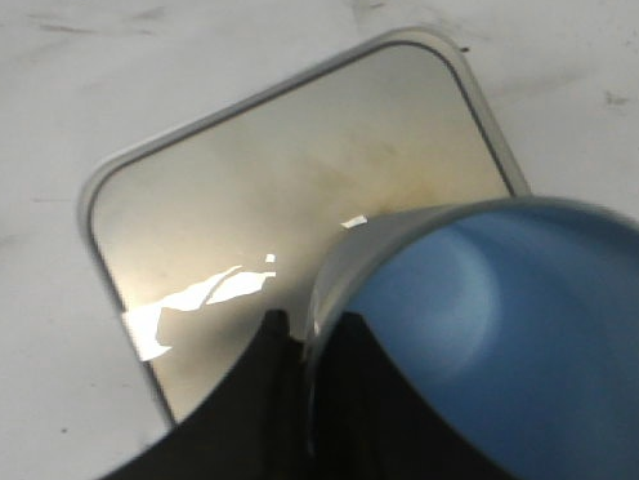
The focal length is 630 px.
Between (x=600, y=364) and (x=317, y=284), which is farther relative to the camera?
(x=317, y=284)

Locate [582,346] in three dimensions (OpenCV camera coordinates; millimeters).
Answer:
(68, 27, 165)

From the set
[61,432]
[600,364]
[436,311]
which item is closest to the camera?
[600,364]

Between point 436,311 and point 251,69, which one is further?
point 251,69

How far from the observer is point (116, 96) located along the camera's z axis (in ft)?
0.811

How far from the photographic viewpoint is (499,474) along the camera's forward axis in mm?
72

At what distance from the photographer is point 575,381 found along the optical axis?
163 mm

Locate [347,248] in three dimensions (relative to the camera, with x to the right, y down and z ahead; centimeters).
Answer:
(0.9, 0.3, 20.3)

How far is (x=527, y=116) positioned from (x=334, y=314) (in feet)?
0.534

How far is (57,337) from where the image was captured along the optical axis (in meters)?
0.245

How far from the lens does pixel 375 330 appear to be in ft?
0.639

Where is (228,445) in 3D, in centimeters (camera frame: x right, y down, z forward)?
(-1.1, 2.4, 7.6)

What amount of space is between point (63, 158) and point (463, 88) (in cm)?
15.3

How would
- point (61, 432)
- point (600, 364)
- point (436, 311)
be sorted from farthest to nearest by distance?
point (61, 432) > point (436, 311) > point (600, 364)

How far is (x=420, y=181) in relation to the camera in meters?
0.213

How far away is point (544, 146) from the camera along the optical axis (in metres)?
0.252

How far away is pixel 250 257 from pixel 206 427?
13.1 cm

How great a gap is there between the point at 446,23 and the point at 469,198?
8.3 centimetres

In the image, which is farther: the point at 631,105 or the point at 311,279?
the point at 631,105

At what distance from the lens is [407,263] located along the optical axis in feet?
0.639

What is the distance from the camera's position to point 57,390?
24.4 centimetres

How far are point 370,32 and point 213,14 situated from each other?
0.063 meters

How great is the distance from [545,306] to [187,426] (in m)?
0.122
